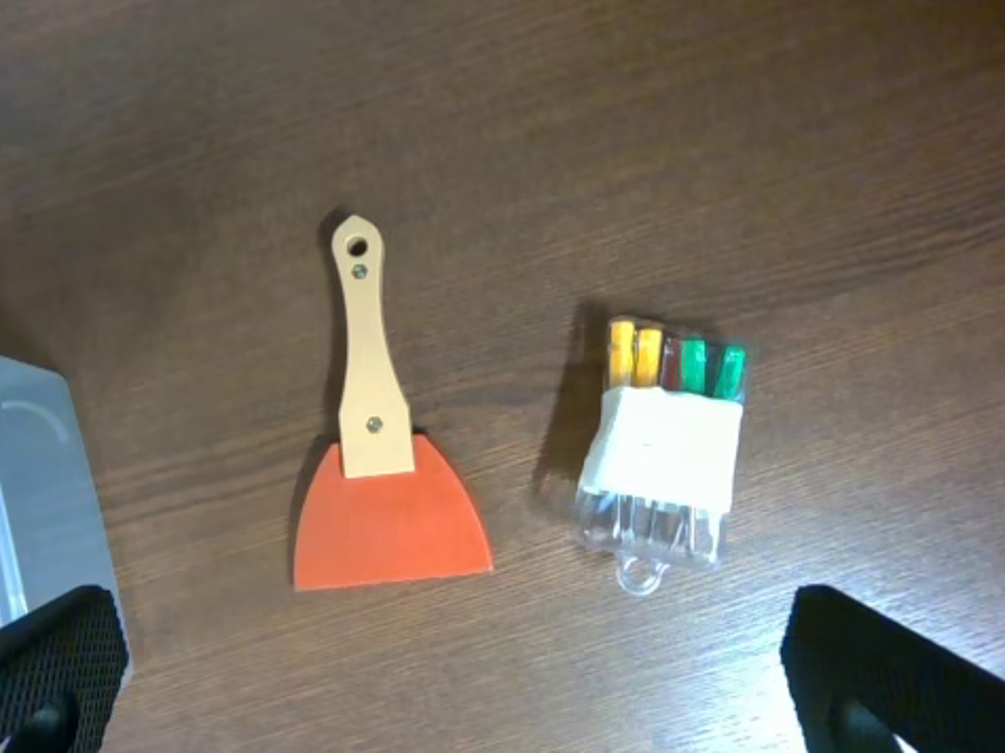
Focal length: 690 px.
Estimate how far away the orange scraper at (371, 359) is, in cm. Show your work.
True size: about 18.2 cm
Edges: (357, 216), (394, 580)
Apparent size = sqrt((394 - 357)^2 + (580 - 216)^2) = 366 px
Depth = focal length * true size / apparent size = 690 * 18.2 / 366 = 34.3 cm
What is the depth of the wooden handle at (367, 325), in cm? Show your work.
True size: about 12.9 cm
Edges: (359, 216), (379, 475)
Apparent size = sqrt((379 - 359)^2 + (475 - 216)^2) = 260 px
Depth = focal length * true size / apparent size = 690 * 12.9 / 260 = 34.2 cm
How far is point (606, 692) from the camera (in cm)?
33.4
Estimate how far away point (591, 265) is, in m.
0.356
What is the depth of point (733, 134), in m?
0.362
